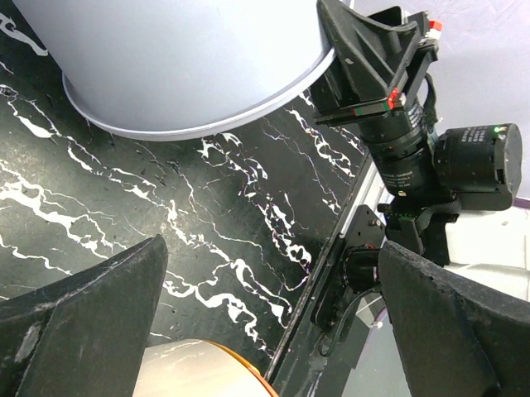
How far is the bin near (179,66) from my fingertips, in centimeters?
12.3

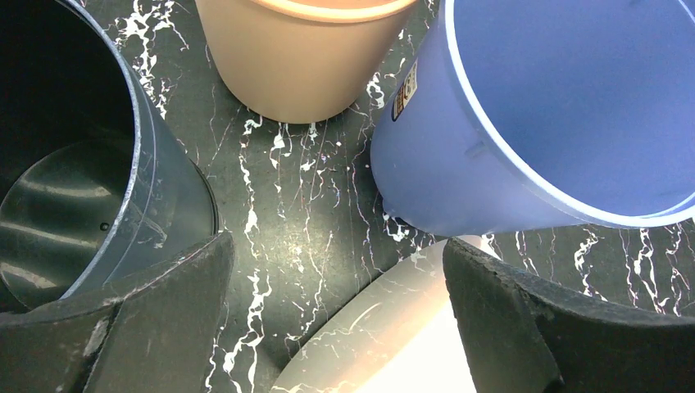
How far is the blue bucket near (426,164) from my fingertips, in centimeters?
17.3

